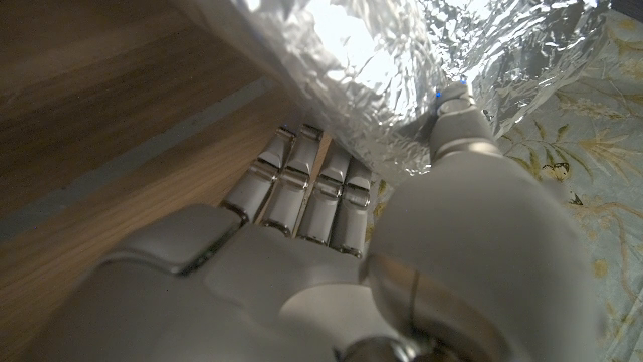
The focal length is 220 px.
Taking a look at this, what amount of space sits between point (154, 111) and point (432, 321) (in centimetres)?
24.1

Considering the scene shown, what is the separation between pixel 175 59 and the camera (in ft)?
0.588

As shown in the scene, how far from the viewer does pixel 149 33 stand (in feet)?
0.522

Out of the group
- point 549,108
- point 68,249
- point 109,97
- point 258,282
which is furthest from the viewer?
point 549,108

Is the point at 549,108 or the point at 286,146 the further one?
the point at 549,108

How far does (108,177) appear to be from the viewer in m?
0.203

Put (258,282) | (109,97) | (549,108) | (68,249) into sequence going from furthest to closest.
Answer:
(549,108)
(68,249)
(109,97)
(258,282)

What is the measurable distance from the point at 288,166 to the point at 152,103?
6.20 inches

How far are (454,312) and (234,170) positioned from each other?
0.309 metres

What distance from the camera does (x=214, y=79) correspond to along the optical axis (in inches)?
8.30

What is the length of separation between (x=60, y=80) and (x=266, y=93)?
160mm

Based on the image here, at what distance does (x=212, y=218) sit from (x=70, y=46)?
0.165 meters

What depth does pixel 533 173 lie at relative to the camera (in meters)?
0.430

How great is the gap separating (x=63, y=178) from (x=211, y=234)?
212mm

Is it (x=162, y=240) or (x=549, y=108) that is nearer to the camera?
(x=162, y=240)

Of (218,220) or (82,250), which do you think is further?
(82,250)

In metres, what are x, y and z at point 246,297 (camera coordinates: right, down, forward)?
(-0.019, 0.025, 0.055)

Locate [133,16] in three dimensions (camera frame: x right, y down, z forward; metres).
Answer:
(-0.128, -0.106, 0.148)

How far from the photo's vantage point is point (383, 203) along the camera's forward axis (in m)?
0.448

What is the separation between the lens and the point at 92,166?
0.189 m

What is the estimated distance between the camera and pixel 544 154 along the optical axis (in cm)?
44.8

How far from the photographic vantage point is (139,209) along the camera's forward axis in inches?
9.69

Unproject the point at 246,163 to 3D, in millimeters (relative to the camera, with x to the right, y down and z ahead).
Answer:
(-111, -33, 315)
